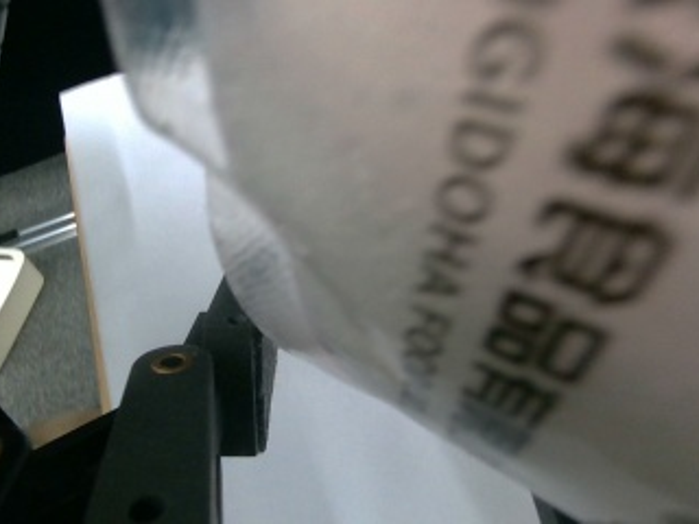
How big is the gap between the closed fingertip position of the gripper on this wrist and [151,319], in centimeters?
13.0

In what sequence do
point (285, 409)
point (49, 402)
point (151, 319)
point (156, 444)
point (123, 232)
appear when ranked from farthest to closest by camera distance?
point (49, 402) > point (123, 232) > point (151, 319) > point (285, 409) > point (156, 444)

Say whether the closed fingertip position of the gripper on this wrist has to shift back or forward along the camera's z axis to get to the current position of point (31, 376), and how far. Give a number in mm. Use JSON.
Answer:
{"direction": "forward", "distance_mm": 830}

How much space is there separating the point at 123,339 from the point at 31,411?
921 millimetres

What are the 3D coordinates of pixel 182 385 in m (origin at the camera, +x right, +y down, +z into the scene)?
(-0.025, 0.018, 0.068)

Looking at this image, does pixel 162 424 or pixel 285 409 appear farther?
pixel 285 409

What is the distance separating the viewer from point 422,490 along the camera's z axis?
0.162m

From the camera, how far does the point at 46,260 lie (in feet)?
3.669

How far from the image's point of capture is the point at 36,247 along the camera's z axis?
1141 millimetres

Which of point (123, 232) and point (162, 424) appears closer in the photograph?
point (162, 424)

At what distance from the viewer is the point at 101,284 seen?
0.219 metres

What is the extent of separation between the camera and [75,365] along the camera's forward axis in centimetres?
95.4

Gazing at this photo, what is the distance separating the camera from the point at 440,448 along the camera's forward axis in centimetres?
16.9

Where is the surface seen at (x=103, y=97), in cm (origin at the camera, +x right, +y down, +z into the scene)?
(-16.3, -10.9, 30.2)

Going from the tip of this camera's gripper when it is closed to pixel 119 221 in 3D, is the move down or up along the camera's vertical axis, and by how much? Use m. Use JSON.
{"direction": "up", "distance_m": 0.028}

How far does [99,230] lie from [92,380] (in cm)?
84.4

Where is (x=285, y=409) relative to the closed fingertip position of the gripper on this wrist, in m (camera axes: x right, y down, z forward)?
(-0.025, 0.050, 0.067)

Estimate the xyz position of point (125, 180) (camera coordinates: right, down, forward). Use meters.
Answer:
(-0.126, -0.046, 0.257)

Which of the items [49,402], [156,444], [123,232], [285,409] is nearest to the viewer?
[156,444]

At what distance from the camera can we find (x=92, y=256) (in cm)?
22.9

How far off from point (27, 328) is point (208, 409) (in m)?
1.183

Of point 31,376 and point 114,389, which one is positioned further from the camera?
point 31,376

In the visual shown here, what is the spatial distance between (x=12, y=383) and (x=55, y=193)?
0.535m

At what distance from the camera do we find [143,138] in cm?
27.5

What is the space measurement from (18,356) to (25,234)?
0.348m

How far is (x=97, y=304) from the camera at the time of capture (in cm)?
21.3

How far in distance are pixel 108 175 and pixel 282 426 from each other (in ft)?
0.586
